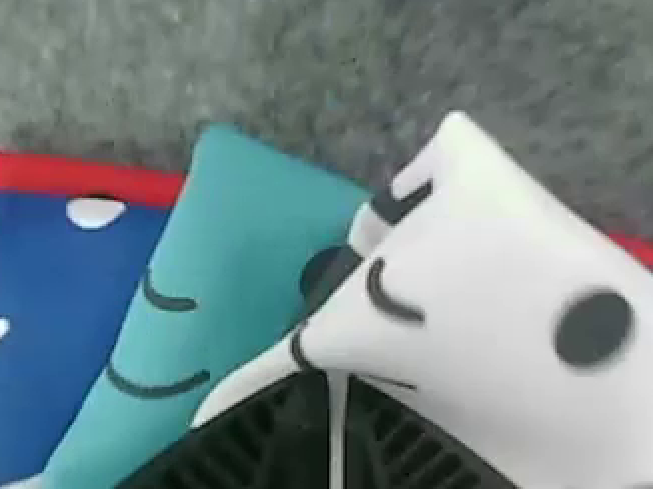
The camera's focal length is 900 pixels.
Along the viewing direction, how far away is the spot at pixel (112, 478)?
13.6 centimetres

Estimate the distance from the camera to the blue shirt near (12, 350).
14.1 centimetres

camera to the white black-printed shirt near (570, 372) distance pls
11.0 centimetres

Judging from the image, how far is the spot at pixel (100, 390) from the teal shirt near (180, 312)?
1.8 centimetres

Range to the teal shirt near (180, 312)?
13.4 centimetres

